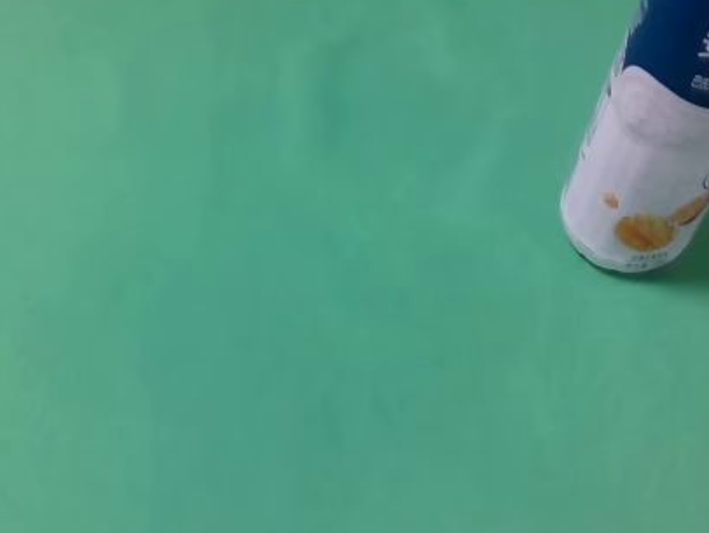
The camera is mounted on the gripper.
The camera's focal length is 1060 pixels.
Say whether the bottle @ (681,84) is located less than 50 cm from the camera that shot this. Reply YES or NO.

YES

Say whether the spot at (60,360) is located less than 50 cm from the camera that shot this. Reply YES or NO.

YES

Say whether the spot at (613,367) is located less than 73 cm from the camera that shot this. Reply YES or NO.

YES

